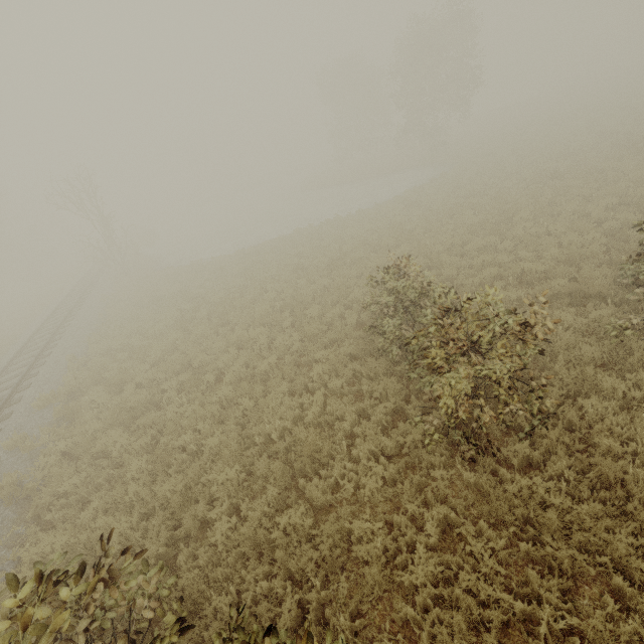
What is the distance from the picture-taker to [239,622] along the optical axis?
316 centimetres

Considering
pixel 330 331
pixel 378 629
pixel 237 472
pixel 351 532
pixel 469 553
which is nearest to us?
pixel 378 629

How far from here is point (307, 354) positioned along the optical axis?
10.0 metres

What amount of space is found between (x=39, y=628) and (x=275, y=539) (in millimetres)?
3321

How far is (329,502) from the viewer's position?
18.9 ft

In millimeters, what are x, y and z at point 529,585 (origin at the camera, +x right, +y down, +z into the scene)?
(2547, 3226, 3947)

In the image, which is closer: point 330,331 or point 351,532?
point 351,532

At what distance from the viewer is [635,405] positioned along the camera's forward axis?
556cm

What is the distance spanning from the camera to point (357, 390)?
8023 millimetres

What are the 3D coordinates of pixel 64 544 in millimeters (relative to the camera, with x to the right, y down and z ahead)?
(-4878, 4229, 6109)

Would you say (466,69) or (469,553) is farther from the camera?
(466,69)

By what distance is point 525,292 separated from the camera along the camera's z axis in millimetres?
8820

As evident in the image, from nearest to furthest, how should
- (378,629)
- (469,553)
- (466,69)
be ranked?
(378,629)
(469,553)
(466,69)

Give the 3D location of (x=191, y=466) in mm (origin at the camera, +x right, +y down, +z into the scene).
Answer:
(-2728, 3023, 6742)

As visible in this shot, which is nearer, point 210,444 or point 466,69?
point 210,444

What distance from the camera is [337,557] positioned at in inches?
198

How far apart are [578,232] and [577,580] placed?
10699 millimetres

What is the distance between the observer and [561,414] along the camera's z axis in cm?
515

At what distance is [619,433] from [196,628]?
6.80 m

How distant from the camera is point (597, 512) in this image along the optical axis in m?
4.17
